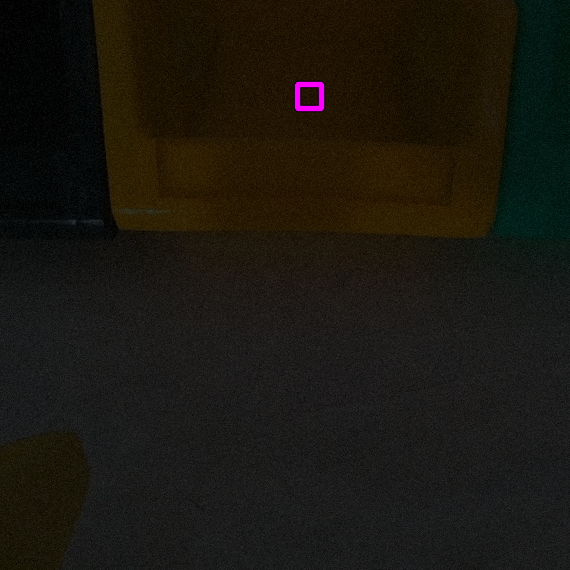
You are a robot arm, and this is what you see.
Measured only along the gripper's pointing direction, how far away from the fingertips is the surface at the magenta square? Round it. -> 19 cm
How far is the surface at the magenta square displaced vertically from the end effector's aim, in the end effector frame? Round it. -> up by 4 cm
